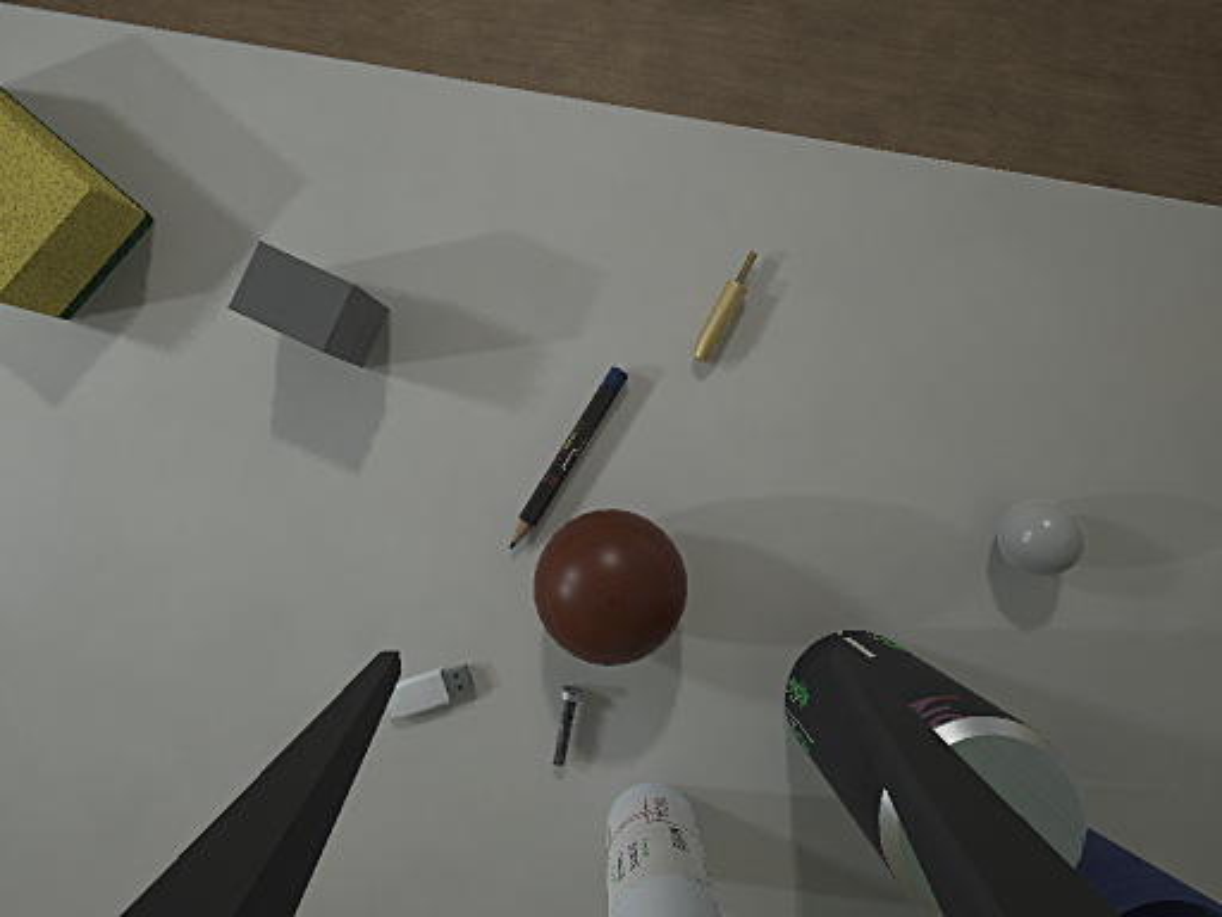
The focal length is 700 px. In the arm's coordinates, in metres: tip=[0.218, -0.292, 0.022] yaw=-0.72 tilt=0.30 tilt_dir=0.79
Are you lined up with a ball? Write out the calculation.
Ball: pixel (609, 588)
Where the gripper would land: (610, 590)
Gap right in the image ≈ -0.001 m
Gap up in the image ≈ 0.001 m
Image right, in the arm's axes = (cos(yaw), sin(yaw)) = (cos(-0.72), sin(-0.72)) = (0.752, -0.659)
Image up, in the arm's axes = (-sin(yaw), cos(yaw)) = (0.659, 0.752)
Move = gap right × image right + gap up × image up = -0.001 × (0.752, -0.659) + 0.001 × (0.659, 0.752) = (0.000, 0.001) m
New position = tip + move = (0.218, -0.292) + (0.000, 0.001) = (0.218, -0.291) m
Distance to move = √(0.000² + 0.001²) = 0.001 m
Lined up (within 0.02 m)? 0.001 < 0.02, so yes
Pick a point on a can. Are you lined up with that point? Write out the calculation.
Can: pixel (958, 719)
Where the gripper would land: (610, 590)
Gap right in the image ≈ 0.109 m
Gap up in the image ≈ -0.032 m
Image right, in the arm's axes = (cos(yaw), sin(yaw)) = (cos(-0.72), sin(-0.72)) = (0.752, -0.659)
Image up, in the arm's axes = (-sin(yaw), cos(yaw)) = (0.659, 0.752)
Move = gap right × image right + gap up × image up = 0.109 × (0.752, -0.659) + (-0.032) × (0.659, 0.752) = (0.061, -0.096) m
New position = tip + move = (0.218, -0.292) + (0.061, -0.096) = (0.279, -0.388) m
Distance to move = √(0.061² + (-0.096)²) = 0.114 m
Lined up (within 0.02 m)? 0.114 ≥ 0.02, so no
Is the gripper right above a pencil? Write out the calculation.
Pencil: pixel (569, 454)
Where the gripper would land: (610, 590)
Gap right in the image ≈ -0.019 m
Gap up in the image ≈ 0.053 m
Image right, in the arm's axes = (cos(yaw), sin(yaw)) = (cos(-0.72), sin(-0.72)) = (0.752, -0.659)
Image up, in the arm's axes = (-sin(yaw), cos(yaw)) = (0.659, 0.752)
Move = gap right × image right + gap up × image up = -0.019 × (0.752, -0.659) + 0.053 × (0.659, 0.752) = (0.021, 0.052) m
New position = tip + move = (0.218, -0.292) + (0.021, 0.052) = (0.239, -0.240) m
Distance to move = √(0.021² + 0.052²) = 0.056 m
Lined up (within 0.02 m)? 0.056 ≥ 0.02, so no
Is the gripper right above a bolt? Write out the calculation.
Bolt: pixel (566, 722)
Where the gripper would land: (610, 590)
Gap right in the image ≈ -0.020 m
Gap up in the image ≈ -0.073 m
Image right, in the arm's axes = (cos(yaw), sin(yaw)) = (cos(-0.72), sin(-0.72)) = (0.752, -0.659)
Image up, in the arm's axes = (-sin(yaw), cos(yaw)) = (0.659, 0.752)
Move = gap right × image right + gap up × image up = -0.020 × (0.752, -0.659) + (-0.073) × (0.659, 0.752) = (-0.063, -0.042) m
New position = tip + move = (0.218, -0.292) + (-0.063, -0.042) = (0.155, -0.334) m
Distance to move = √((-0.063)² + (-0.042)²) = 0.076 m
Lined up (within 0.02 m)? 0.076 ≥ 0.02, so no
